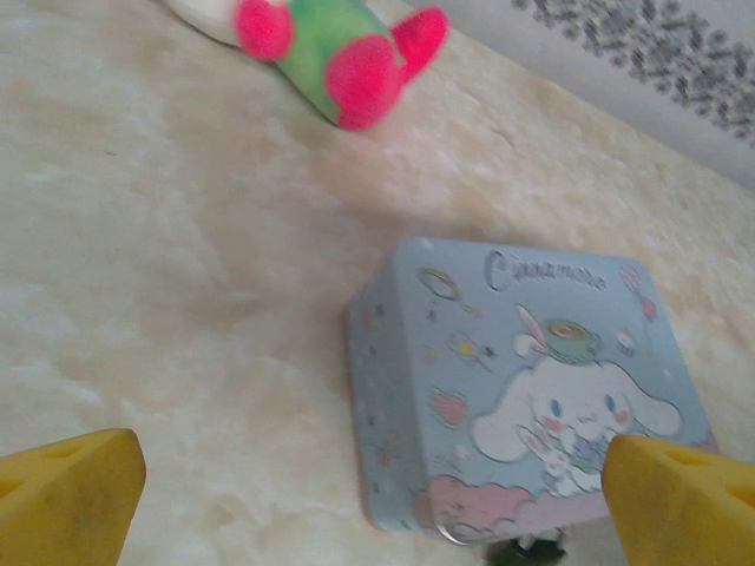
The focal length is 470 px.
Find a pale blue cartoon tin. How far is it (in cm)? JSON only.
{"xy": [501, 360], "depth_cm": 20.8}
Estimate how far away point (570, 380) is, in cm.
21.8
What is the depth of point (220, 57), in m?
0.316
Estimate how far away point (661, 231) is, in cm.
43.8
